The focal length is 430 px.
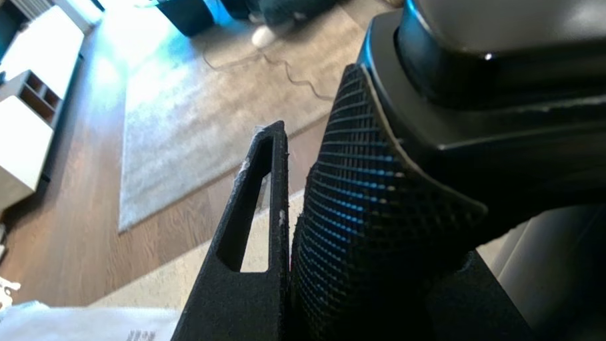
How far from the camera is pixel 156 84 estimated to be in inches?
105.21

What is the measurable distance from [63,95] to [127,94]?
52.9 cm

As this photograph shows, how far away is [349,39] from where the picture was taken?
2.067 metres

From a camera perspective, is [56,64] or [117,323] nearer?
[117,323]

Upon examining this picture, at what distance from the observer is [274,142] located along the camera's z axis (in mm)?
129

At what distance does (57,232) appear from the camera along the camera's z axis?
2109 millimetres

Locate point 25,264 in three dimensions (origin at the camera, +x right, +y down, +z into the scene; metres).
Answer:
(-1.357, 0.458, 2.050)

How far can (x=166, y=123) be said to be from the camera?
232.2cm

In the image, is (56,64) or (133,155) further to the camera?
(56,64)

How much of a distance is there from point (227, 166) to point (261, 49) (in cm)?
83.4

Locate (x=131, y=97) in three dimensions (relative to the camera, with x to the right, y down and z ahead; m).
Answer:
(-1.105, -0.473, 2.712)

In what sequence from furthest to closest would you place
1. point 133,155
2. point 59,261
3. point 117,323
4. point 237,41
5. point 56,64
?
point 56,64 > point 237,41 > point 133,155 > point 59,261 > point 117,323

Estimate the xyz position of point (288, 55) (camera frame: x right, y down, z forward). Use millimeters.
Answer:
(-81, -600, 2221)

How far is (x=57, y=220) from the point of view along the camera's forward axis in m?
2.173

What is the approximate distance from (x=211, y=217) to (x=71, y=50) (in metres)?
2.483

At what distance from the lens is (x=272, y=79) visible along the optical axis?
2141 millimetres

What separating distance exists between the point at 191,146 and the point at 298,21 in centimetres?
92.4

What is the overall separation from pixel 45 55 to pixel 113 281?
2033 mm

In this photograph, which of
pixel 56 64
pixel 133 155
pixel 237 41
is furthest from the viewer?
pixel 56 64

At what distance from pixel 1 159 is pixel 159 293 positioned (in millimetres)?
2228

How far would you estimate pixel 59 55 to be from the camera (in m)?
3.128

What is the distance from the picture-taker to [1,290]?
195.7 cm

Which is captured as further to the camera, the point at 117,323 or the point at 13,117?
the point at 13,117
